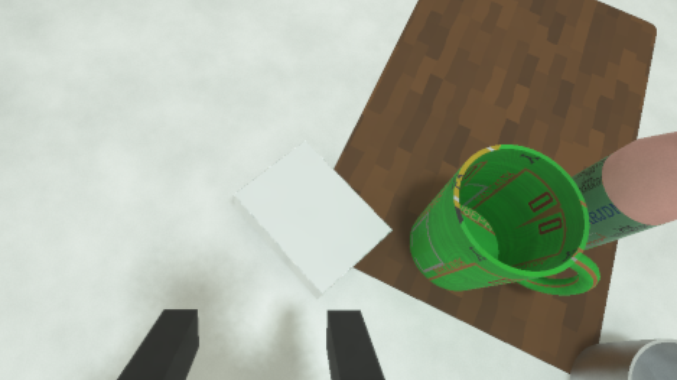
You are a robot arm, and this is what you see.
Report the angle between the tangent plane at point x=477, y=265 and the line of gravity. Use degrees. 4
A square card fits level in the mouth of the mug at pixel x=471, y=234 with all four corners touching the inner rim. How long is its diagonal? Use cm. 7
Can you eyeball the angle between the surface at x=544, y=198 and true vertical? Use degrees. 4
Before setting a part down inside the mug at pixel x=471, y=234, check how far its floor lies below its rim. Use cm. 8
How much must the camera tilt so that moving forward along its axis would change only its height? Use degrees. 24
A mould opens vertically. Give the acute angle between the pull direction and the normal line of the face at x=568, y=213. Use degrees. 87
